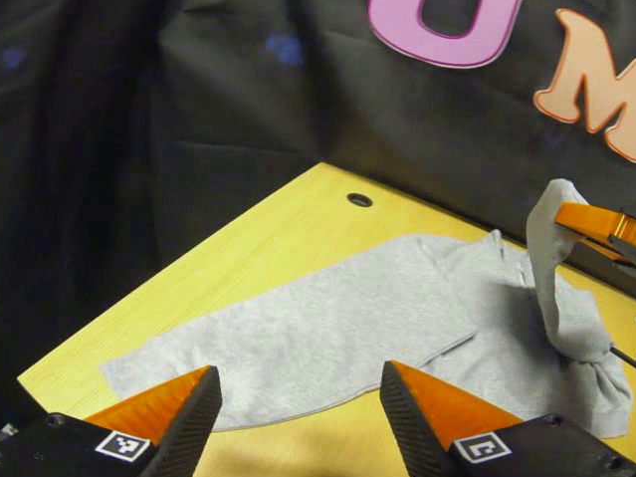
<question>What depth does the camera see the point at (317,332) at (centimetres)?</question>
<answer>Approximately 32.5 centimetres.</answer>
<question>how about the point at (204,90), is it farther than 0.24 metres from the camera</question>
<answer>Yes.</answer>
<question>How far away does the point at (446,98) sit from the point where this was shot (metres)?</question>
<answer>Approximately 0.536 metres.</answer>
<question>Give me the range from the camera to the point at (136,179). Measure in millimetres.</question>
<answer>Approximately 600 millimetres.</answer>
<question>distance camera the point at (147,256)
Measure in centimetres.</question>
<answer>Approximately 72.0 centimetres.</answer>
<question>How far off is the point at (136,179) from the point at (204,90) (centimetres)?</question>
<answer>Approximately 26.3 centimetres.</answer>
